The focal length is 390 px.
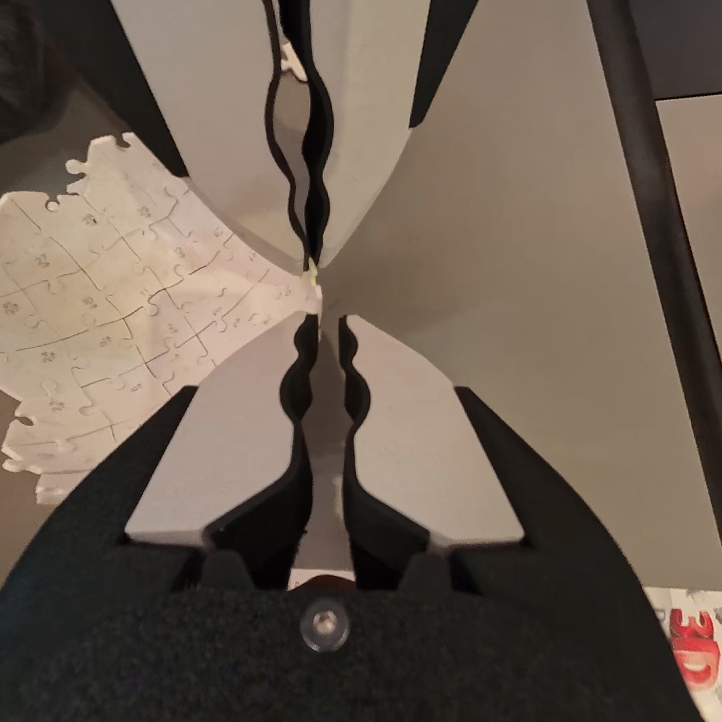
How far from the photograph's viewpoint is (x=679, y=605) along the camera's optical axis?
0.652 ft

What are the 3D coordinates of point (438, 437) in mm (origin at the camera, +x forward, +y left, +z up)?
(83, -15, -16)

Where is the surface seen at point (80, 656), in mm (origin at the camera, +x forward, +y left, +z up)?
(44, 33, -34)

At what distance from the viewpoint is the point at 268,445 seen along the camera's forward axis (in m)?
0.078

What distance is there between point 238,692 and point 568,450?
199 millimetres

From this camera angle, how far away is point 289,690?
44 millimetres

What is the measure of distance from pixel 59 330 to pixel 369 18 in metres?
0.164

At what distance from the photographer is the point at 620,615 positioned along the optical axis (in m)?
0.058

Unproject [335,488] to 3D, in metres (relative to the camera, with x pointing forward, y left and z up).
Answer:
(0.195, 0.014, -0.062)

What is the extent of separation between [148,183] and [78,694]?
178mm

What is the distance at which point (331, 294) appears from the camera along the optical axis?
8.18 inches

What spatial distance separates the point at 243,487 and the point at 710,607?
0.241 m

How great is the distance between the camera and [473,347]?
0.209 metres

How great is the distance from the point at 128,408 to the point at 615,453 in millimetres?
234

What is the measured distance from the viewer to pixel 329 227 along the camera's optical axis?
11.8 centimetres

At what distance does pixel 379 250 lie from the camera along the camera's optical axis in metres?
0.213

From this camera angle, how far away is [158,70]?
0.073 metres
